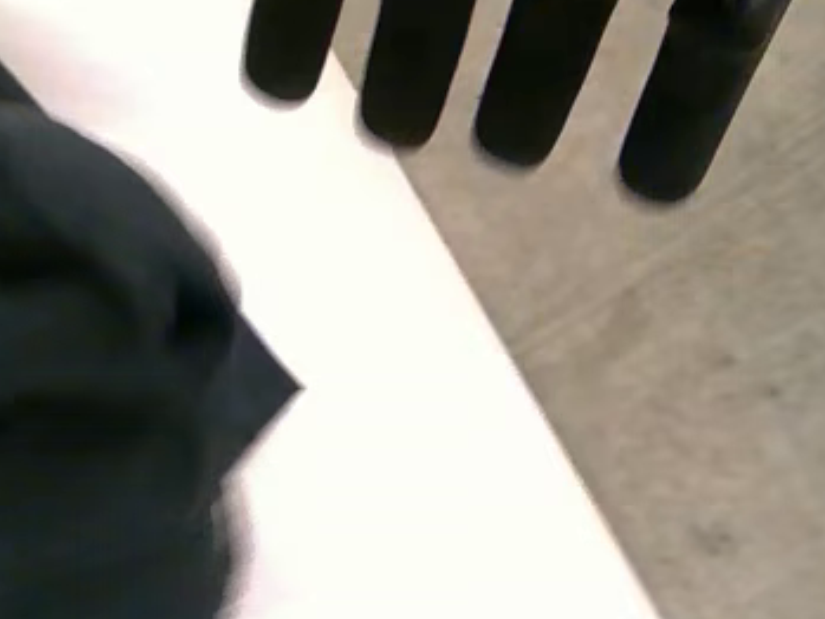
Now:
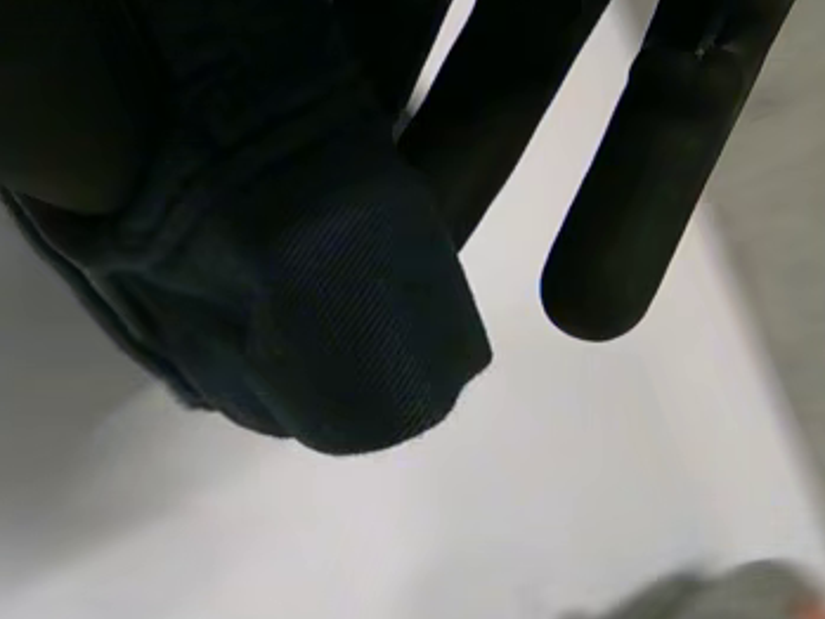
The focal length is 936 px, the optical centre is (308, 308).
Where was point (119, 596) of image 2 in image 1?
out of view
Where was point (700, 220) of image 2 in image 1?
out of view
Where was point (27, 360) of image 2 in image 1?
out of view
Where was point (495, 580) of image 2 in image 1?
out of view
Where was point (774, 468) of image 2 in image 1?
out of view
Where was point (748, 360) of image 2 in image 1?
out of view
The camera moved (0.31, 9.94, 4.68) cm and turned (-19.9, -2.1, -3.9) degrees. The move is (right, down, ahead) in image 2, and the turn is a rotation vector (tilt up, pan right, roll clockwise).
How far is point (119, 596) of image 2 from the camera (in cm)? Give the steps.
Match in image 1: out of view, so can't triangulate
Estimated depth ≈ 28.9 cm
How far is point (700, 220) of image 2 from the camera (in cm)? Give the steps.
Match in image 1: out of view, so can't triangulate
Estimated depth ≈ 71.0 cm
